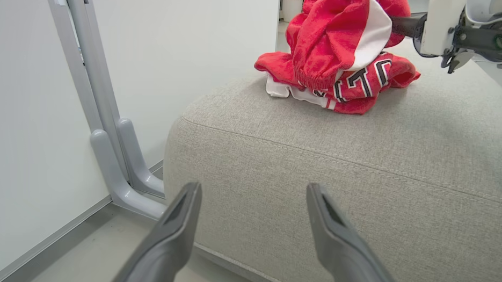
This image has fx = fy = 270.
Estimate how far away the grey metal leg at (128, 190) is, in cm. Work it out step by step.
Physical size ≈ 18.9 cm
Edges: (91, 144), (150, 217)
Size in pixels = √((150 - 91)² + (217 - 144)²) = 94 px
Distance from the camera = focal length × physical size / size in pixels = 270 × 18.9 / 94 = 54.3 cm
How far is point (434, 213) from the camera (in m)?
0.251
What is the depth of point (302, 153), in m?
0.302
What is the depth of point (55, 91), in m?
0.436
